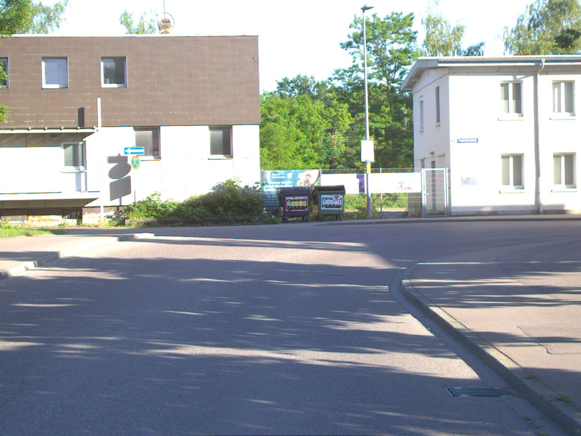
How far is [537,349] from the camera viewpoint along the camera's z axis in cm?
1097

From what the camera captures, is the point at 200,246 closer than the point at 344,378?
No

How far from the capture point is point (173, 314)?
14.8 metres

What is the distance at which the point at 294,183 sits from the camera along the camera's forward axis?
164ft

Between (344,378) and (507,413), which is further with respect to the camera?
(344,378)

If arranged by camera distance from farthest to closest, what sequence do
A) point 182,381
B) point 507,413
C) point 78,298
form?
point 78,298
point 182,381
point 507,413

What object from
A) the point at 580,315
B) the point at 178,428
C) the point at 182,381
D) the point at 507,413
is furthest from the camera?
the point at 580,315

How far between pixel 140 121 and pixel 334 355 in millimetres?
39459

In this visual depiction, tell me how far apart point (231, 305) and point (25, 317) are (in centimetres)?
261

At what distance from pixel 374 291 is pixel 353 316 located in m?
3.33

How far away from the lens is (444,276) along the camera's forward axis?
765 inches

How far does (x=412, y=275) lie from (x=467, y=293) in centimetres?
471

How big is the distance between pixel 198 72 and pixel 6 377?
1597 inches

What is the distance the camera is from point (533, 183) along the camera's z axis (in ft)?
172

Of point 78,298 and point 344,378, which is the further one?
point 78,298

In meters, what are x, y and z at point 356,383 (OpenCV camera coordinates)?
(0.52, 1.29, 9.78)

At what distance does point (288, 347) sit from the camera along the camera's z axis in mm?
11898

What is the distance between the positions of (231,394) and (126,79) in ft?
138

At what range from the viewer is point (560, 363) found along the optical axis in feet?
33.2

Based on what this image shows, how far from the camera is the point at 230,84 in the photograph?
166 ft

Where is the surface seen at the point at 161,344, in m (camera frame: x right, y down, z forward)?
(-1.25, 1.22, 12.01)

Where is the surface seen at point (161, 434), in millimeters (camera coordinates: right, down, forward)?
(-817, 1353, 7841)

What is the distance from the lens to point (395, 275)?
2110 cm
